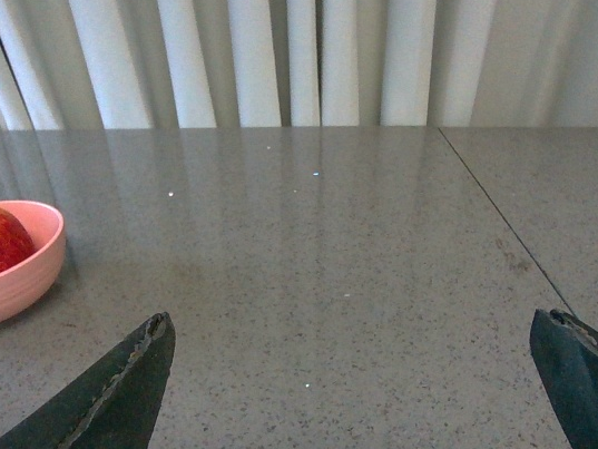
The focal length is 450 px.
Q: Find out if the spot at x=294, y=304 is farther than 0.5 m from the camera
Return a boolean.
A: False
Q: Find out if the spot at x=134, y=401 is farther than 0.1 m from the camera
Return a boolean.
A: False
Q: Find out if the spot at x=464, y=158 is farther than 0.8 m from the camera
Return a boolean.
A: False
Q: Find out if the spot at x=474, y=126 is farther than 0.42 m from the camera
Return a boolean.
A: True
